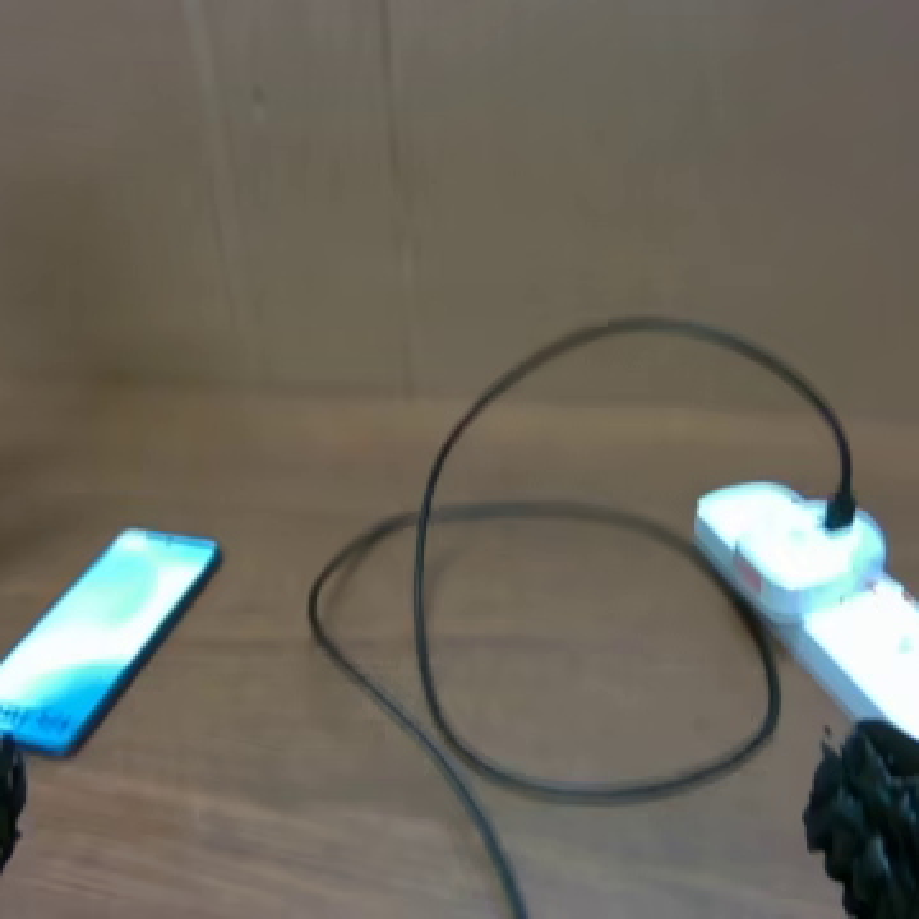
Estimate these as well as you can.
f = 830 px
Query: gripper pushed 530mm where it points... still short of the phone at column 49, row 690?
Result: No.
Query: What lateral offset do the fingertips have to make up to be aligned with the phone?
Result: Laterally, the phone lies away from the gripper tips by 205mm left.
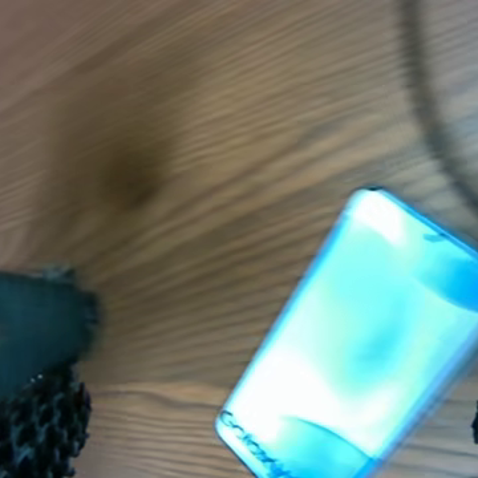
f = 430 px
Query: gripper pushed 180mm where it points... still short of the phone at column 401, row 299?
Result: No.
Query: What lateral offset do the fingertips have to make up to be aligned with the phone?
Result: Laterally, the phone lies away from the gripper tips by 45mm right.
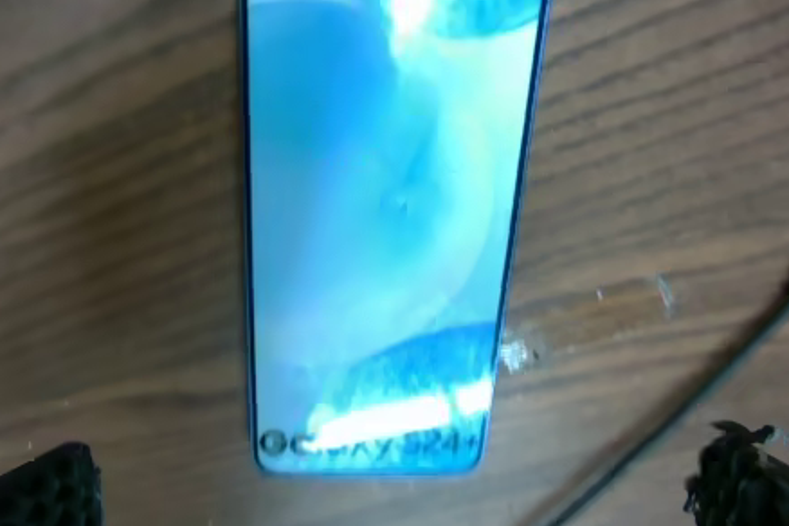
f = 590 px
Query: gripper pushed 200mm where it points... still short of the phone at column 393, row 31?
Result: No.
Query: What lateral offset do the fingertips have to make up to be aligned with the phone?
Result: Laterally, the phone lies away from the gripper tips by 4mm right.
